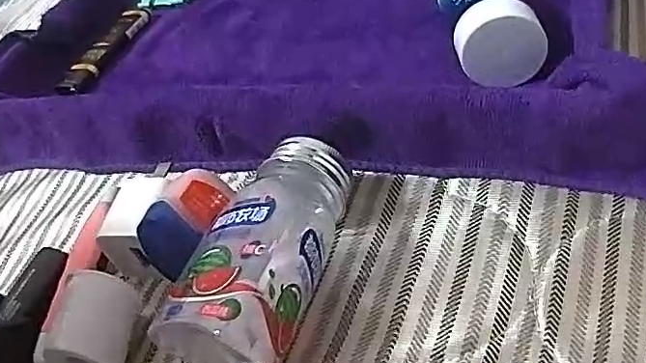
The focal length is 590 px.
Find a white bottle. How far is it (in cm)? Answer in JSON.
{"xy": [237, 307], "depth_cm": 14.9}
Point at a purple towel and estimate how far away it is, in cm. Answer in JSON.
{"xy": [312, 28], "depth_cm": 29.2}
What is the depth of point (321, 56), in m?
0.27
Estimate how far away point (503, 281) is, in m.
0.18
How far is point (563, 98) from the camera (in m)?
0.17
